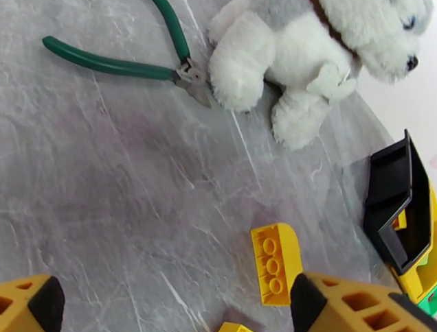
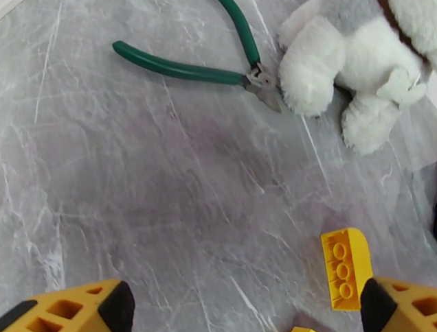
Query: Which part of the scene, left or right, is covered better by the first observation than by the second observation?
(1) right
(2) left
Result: (1) right
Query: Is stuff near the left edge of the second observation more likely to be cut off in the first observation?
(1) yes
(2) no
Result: (1) yes
